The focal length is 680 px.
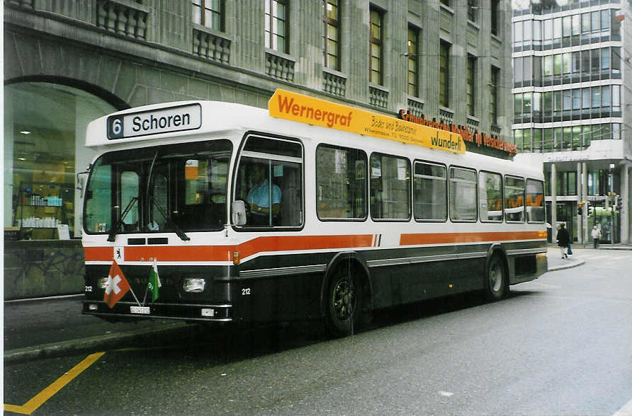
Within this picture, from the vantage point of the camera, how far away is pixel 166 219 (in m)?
7.80

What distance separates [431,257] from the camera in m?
11.4

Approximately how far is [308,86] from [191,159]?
34.3 ft

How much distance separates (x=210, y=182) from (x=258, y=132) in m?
0.81

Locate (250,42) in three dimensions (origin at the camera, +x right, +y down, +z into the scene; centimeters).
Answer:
(-153, -385, 1577)

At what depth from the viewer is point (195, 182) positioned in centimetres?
765

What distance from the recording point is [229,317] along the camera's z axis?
7285 millimetres

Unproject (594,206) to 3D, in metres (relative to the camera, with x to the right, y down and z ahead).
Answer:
(24.87, -0.16, 60.56)

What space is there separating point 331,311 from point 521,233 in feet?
24.3

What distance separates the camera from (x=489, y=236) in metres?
13.5

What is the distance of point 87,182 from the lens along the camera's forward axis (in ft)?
28.3

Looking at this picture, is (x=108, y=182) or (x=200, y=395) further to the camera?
(x=108, y=182)

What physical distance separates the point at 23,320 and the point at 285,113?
16.5 ft

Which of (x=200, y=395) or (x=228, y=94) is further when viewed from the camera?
(x=228, y=94)

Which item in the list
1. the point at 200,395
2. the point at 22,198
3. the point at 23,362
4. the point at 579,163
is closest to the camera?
the point at 200,395

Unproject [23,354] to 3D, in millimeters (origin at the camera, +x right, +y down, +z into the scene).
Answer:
(-3273, 1634, 7566)

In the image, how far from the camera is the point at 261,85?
1603 cm

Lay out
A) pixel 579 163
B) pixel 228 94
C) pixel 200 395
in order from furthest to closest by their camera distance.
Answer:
pixel 579 163 > pixel 228 94 > pixel 200 395

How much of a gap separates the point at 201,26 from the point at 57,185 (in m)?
4.55

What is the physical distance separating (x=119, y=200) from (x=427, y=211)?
17.3 feet

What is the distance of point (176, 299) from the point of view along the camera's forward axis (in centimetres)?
754

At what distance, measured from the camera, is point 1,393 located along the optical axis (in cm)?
399
